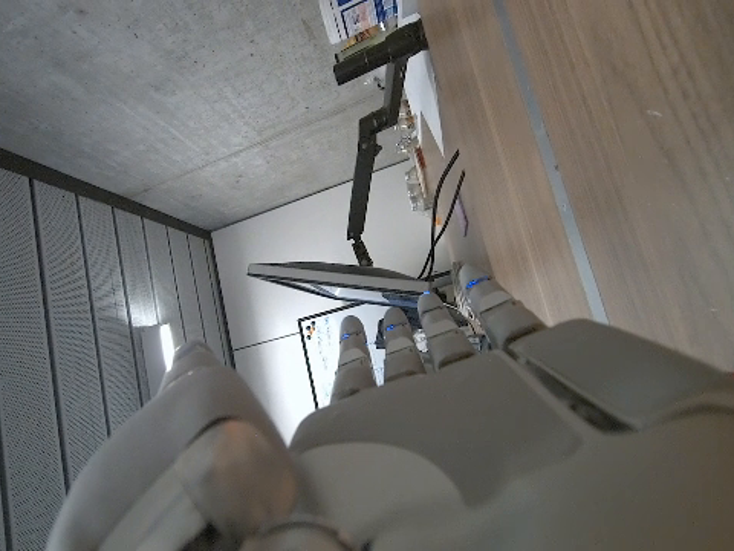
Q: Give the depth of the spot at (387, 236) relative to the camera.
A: ~236.1 centimetres.
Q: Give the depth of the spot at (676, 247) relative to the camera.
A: ~16.5 centimetres.
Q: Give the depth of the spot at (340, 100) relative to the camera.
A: ~160.8 centimetres.
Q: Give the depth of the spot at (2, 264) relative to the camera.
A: ~113.9 centimetres.
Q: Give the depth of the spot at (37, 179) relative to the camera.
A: ~134.7 centimetres.
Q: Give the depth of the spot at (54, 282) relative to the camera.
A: ~130.5 centimetres.
